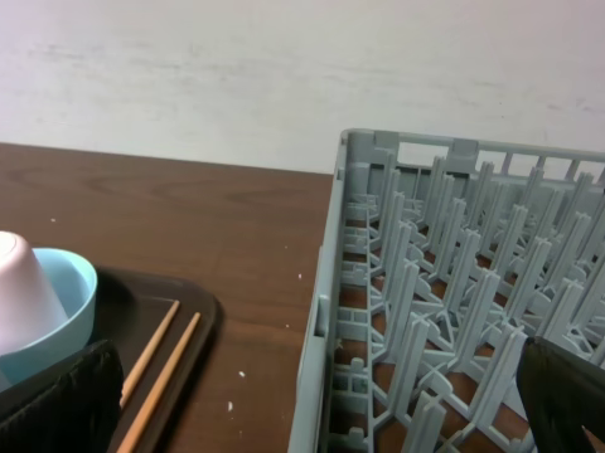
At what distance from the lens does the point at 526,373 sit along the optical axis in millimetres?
92

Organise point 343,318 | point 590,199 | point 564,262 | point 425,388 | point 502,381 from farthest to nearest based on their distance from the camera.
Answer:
point 590,199 > point 564,262 > point 343,318 > point 425,388 > point 502,381

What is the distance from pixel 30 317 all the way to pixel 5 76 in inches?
20.10

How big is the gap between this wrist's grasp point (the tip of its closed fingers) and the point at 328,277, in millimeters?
127

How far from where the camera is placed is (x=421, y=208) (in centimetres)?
50.3

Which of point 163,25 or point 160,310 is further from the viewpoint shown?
point 163,25

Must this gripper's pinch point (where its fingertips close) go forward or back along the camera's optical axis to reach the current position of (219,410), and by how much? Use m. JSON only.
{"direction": "forward", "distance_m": 0.174}

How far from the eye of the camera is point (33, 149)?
25.12 inches

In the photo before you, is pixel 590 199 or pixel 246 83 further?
pixel 246 83

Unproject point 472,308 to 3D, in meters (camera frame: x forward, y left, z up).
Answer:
(0.286, -0.120, -0.058)

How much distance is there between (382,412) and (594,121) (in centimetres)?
51.0

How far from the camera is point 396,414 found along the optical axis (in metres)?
0.259

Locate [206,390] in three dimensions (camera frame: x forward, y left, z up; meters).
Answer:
(0.281, 0.066, -0.113)

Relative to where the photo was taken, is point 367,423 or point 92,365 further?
point 367,423

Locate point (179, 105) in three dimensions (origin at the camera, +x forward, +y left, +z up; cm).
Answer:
(58.9, 17.6, 17.5)

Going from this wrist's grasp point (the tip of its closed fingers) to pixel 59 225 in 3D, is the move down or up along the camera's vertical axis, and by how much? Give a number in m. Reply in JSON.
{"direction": "up", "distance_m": 0.035}

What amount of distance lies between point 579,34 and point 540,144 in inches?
5.50

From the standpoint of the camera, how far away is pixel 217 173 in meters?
0.595

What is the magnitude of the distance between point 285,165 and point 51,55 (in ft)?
1.196

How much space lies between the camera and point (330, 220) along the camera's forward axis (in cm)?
28.1

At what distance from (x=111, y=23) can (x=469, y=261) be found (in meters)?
0.541

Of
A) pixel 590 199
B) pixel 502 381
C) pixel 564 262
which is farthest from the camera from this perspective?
pixel 590 199

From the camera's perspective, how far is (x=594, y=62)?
505mm

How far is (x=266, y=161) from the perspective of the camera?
2.013ft

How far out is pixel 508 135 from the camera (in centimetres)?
55.8

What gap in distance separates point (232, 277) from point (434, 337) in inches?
7.39

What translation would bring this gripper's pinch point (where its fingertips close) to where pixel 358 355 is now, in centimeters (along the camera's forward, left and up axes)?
(20.5, -4.0, -6.0)
